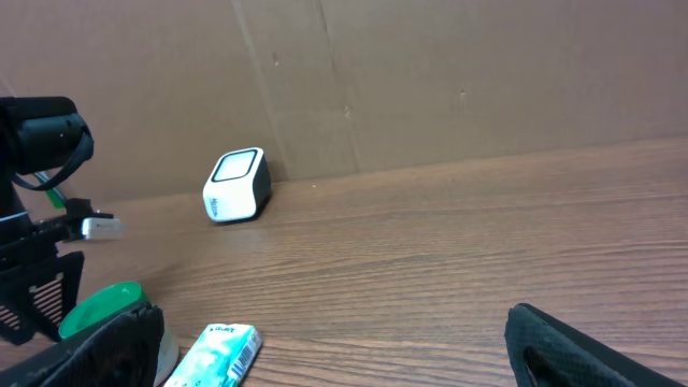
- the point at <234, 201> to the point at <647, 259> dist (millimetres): 523
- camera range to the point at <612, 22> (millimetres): 475
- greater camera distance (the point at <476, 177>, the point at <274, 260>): point at <476, 177>
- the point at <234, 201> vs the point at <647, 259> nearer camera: point at <647, 259>
